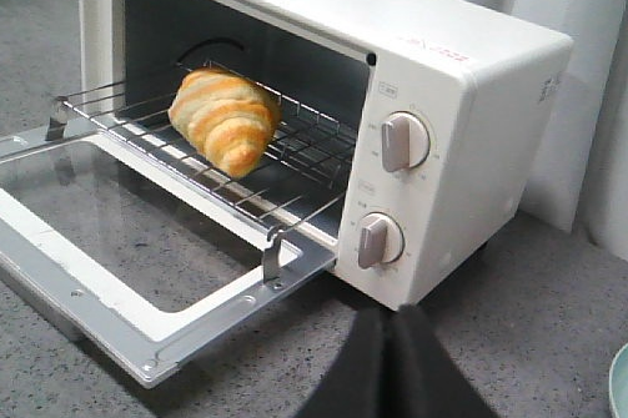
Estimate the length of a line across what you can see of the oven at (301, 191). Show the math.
Real size ≈ 39.0 cm
Endpoints: (52, 107), (474, 250)
Apparent size = sqrt((474 - 52)^2 + (250 - 107)^2) = 446 px
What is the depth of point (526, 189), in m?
0.677
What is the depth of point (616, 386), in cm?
44.1
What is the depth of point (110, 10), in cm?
51.8
